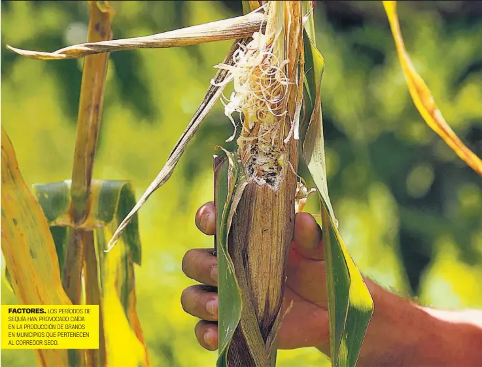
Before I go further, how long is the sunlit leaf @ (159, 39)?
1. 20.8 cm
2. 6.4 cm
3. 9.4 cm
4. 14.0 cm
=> 4.
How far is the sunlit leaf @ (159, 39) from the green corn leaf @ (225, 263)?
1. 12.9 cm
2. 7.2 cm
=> 1.
